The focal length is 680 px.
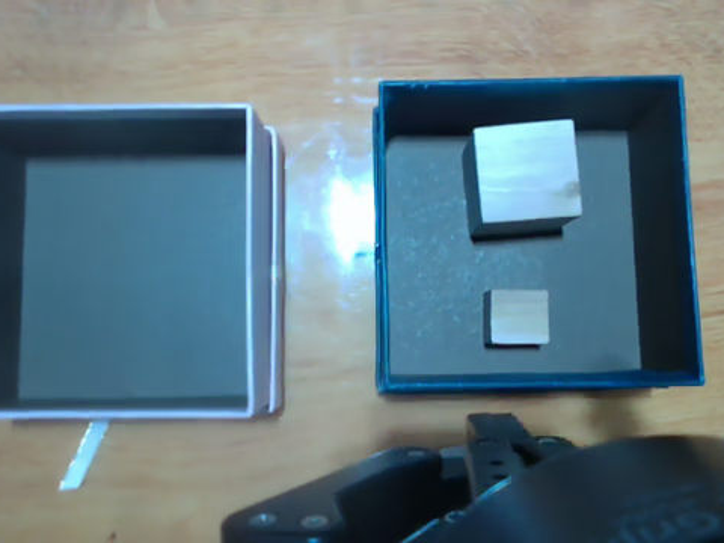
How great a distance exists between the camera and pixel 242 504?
0.386 m

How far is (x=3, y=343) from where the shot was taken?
37.1 centimetres

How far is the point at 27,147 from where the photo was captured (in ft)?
1.243

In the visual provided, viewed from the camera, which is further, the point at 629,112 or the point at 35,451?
the point at 35,451

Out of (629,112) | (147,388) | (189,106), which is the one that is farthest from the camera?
(147,388)

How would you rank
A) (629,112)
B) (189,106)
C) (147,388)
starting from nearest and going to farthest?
(189,106), (629,112), (147,388)

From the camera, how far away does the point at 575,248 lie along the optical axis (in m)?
0.387

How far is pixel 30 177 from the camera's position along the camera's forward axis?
395 millimetres

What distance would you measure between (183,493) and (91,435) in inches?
2.43

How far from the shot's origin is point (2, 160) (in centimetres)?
37.2

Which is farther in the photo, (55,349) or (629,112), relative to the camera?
(55,349)

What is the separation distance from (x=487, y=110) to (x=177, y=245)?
188 millimetres

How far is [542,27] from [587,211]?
0.373 ft

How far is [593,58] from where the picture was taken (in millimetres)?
403

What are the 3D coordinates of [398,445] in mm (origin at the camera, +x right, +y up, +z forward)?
(21, -99, 386)

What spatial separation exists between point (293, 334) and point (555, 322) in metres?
0.150

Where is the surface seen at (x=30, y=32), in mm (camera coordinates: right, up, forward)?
(-194, 140, 407)

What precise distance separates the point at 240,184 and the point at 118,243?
0.252 feet

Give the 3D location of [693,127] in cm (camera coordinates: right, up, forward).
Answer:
(19.5, 8.5, 39.9)

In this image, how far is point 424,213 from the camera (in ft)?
1.283

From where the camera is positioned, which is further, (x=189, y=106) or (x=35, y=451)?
(x=35, y=451)

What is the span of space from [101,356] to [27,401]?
0.043 metres

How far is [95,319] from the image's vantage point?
0.390 meters
